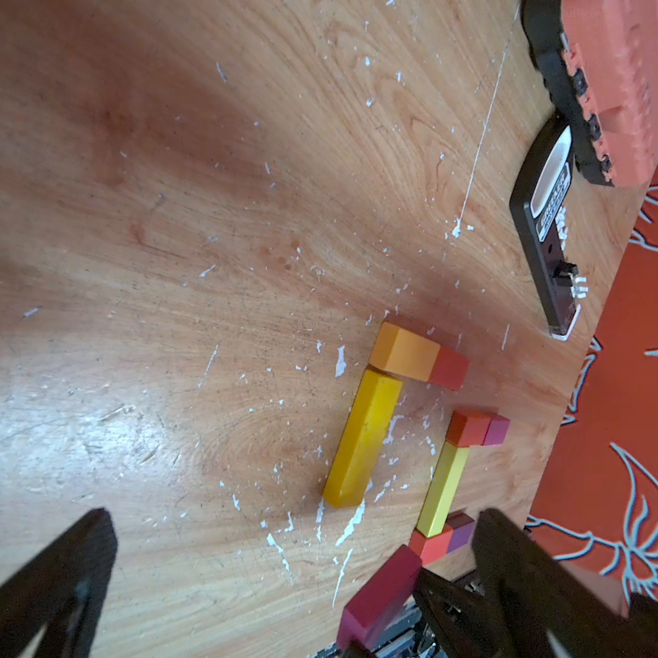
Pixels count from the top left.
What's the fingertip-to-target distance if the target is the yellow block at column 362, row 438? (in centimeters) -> approximately 16cm
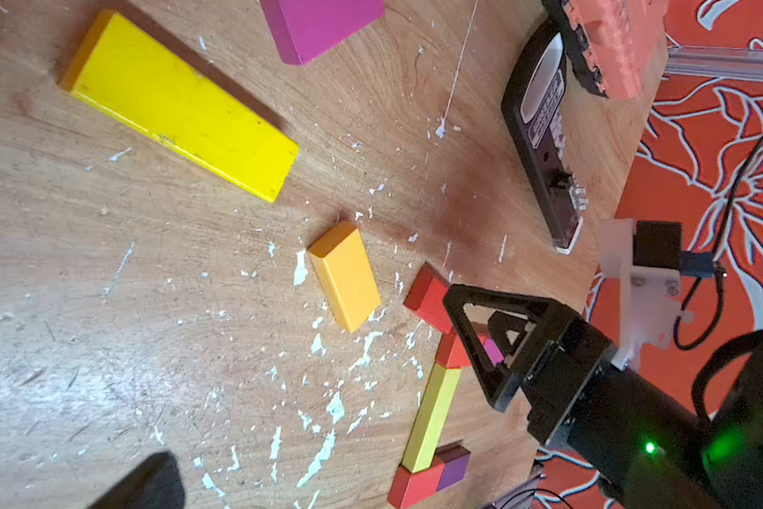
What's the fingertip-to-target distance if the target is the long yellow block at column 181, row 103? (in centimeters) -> approximately 15cm
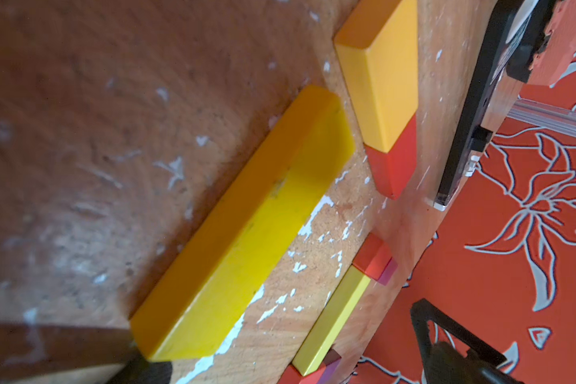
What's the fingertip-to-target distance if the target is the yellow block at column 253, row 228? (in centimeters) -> approximately 5cm
